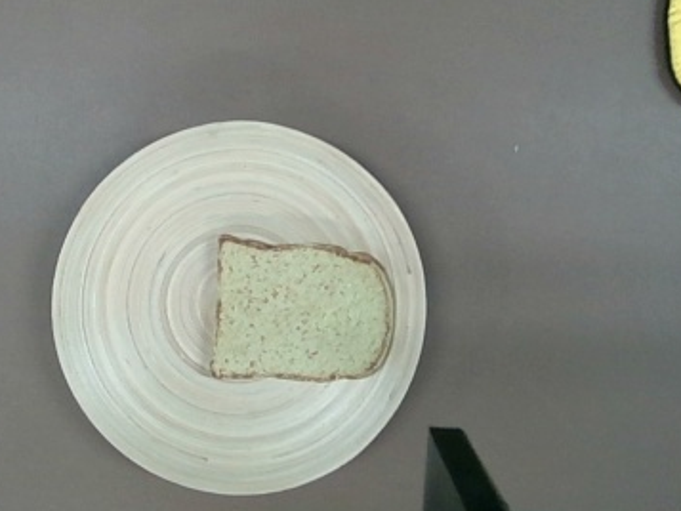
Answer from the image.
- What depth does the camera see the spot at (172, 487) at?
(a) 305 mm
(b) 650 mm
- (b) 650 mm
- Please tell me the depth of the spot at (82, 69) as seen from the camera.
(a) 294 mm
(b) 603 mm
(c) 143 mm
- (b) 603 mm
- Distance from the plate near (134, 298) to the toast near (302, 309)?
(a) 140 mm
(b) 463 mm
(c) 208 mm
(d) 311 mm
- (a) 140 mm
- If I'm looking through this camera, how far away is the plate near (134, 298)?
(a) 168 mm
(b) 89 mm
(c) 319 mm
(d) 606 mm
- (d) 606 mm
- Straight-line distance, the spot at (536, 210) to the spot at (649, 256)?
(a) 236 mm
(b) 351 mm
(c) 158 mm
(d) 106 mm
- (d) 106 mm
